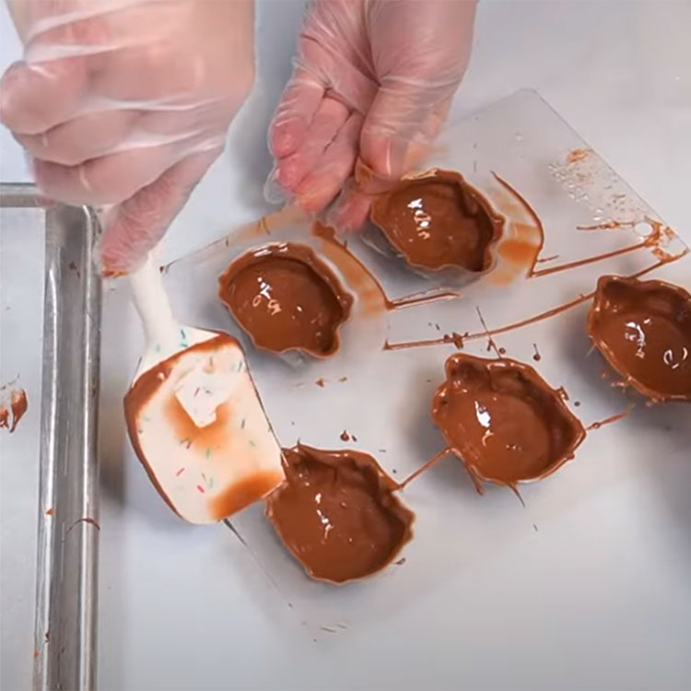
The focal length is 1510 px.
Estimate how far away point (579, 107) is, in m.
0.79
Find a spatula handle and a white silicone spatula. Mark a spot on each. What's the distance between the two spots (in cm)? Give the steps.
Spatula handle: pixel (154, 306), depth ≈ 65.4 cm
White silicone spatula: pixel (196, 413), depth ≈ 66.7 cm
Gap across the image ≈ 5.0 cm
Depth gap = 66.7 − 65.4 = 1.3 cm
Distance = √(gap across the image² + depth gap²) = √(5.0² + 1.3²) = 5.2 cm
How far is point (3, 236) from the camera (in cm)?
72.7
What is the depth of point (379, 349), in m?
0.73
